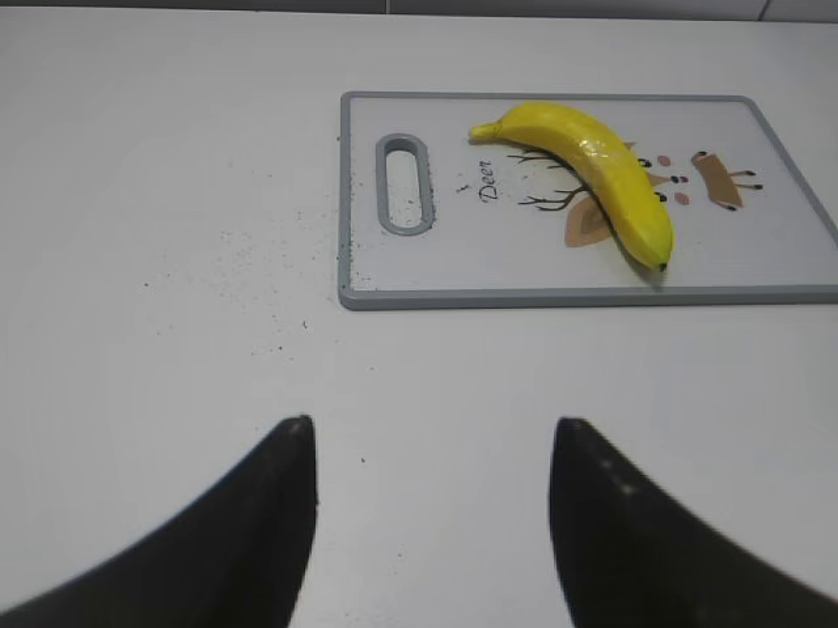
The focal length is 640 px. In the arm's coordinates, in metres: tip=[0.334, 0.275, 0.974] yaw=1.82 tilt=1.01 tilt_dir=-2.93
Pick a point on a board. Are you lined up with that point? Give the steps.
Board: at (380, 283)
Spot straight below the gripper: below the picture
Offset right in the picture ~ -0.019 m
Offset up in the picture ~ 0.214 m
Picture right, in the arm's axes = (cos(yaw), sin(yaw)) = (cos(1.82), sin(1.82)) = (-0.247, 0.969)
Picture up, in the arm's axes = (-sin(yaw), cos(yaw)) = (-0.969, -0.247)
Move = offset right * picture right + offset up * picture up = -0.019 * (-0.247, 0.969) + 0.214 * (-0.969, -0.247) = (-0.203, -0.071) m
Target = tip + move = (0.334, 0.275) + (-0.203, -0.071) = (0.131, 0.204) m
Length of the move = sqrt((-0.203)**2 + (-0.071)**2) = 0.215 m
Lined up (within 0.02 m)? 0.215 >= 0.02, so no
